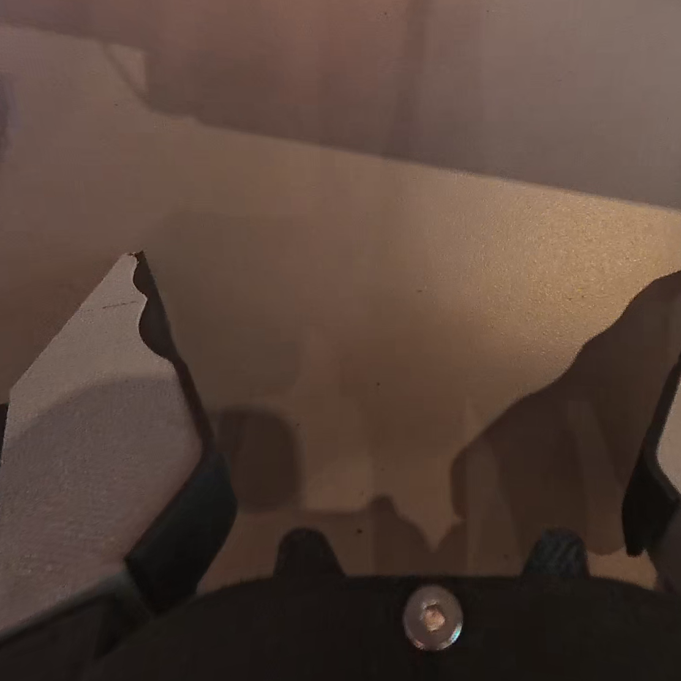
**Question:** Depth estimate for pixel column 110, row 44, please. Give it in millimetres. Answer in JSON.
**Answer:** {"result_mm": 153}

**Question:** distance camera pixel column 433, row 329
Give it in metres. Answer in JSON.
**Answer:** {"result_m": 0.136}

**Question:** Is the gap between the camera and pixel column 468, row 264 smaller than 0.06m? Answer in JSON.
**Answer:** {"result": false}

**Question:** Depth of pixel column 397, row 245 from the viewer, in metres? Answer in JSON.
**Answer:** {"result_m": 0.138}

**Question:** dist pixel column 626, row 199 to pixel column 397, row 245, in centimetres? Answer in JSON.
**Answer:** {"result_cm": 6.8}

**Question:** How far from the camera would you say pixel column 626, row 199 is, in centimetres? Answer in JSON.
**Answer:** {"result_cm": 12.6}

